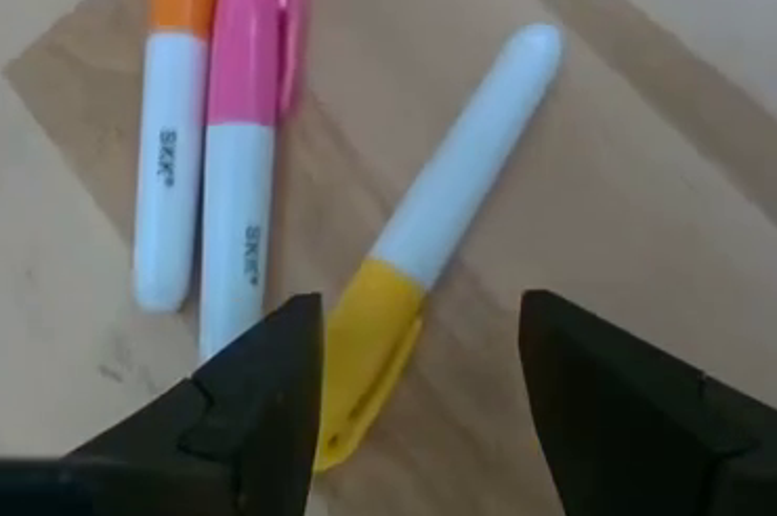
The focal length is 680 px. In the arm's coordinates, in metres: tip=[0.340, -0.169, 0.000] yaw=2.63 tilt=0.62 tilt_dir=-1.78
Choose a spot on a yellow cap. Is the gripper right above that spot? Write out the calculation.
Yellow cap: pixel (366, 366)
Where the gripper would land: (435, 329)
Gap right in the picture ~ -0.011 m
Gap up in the picture ~ -0.006 m
Picture right, in the arm's axes = (cos(yaw), sin(yaw)) = (cos(2.63), sin(2.63)) = (-0.872, 0.490)
Picture up, in the arm's axes = (-sin(yaw), cos(yaw)) = (-0.490, -0.872)
Move = gap right * picture right + gap up * picture up = -0.011 * (-0.872, 0.490) + (-0.006) * (-0.490, -0.872) = (0.013, 0.000) m
New position = tip + move = (0.340, -0.169) + (0.013, 0.000) = (0.353, -0.169) m
Distance to move = sqrt(0.013**2 + 0.000**2) = 0.013 m
Lined up (within 0.02 m)? 0.013 < 0.02, so yes
